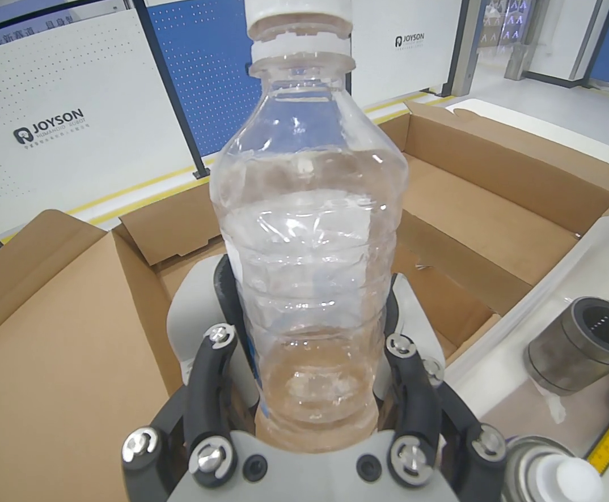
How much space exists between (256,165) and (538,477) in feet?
0.53

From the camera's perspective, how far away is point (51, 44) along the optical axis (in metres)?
1.46

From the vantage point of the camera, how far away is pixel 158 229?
1.034 feet

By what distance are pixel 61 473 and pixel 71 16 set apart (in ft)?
7.33

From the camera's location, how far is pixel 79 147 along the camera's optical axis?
177.2 cm

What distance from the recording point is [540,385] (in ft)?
0.66

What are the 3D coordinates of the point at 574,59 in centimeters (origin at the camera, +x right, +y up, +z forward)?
(334.7, 242.6, 314.9)

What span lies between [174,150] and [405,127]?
205.4cm

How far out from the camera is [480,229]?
34.3 cm

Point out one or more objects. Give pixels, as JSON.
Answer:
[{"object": "clear bottle", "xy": [307, 182]}]

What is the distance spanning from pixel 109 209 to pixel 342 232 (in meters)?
2.41

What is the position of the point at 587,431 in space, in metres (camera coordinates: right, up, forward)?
(0.219, -0.138, 0.172)

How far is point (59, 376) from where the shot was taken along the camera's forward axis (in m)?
0.20

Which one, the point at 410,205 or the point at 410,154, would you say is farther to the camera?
the point at 410,154

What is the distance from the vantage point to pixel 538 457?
100mm

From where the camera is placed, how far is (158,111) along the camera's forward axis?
75.06 inches

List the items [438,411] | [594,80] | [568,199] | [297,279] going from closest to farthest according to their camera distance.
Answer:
[438,411] → [297,279] → [568,199] → [594,80]

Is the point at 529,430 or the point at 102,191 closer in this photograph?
the point at 529,430
